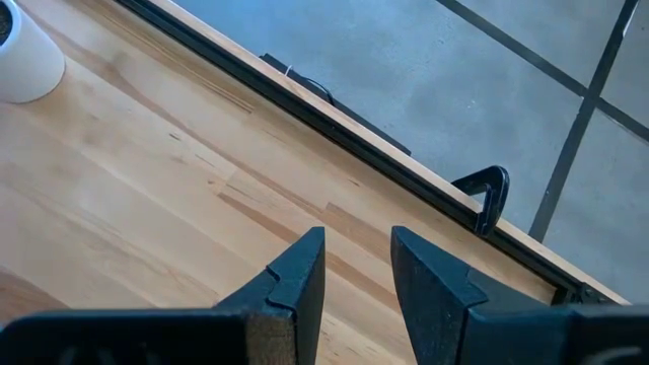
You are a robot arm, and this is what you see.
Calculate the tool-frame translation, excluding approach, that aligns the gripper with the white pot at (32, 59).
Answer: left by 13.1 inches, up by 2.2 inches
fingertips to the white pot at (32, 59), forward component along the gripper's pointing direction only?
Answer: around 11.0 inches
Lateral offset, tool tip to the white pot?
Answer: left by 13.1 inches
